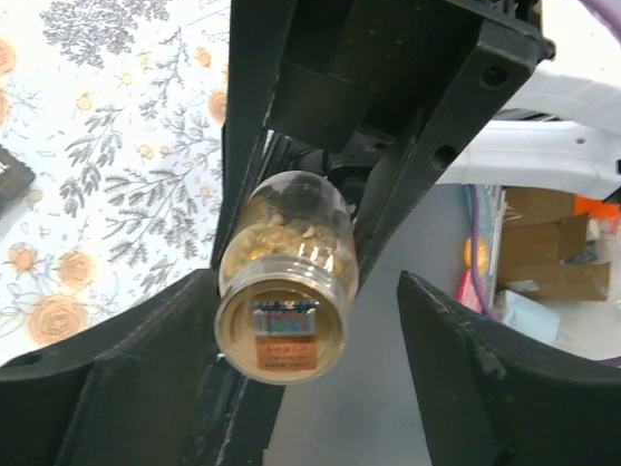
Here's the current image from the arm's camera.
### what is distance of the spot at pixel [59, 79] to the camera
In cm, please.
roughly 35.0 cm

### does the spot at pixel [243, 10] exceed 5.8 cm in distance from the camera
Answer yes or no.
yes

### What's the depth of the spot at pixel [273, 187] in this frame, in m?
roughly 0.181 m

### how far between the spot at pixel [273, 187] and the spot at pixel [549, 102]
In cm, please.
roughly 21.0 cm

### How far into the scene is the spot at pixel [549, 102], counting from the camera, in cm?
roughly 28.3 cm

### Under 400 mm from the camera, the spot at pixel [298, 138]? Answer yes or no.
yes

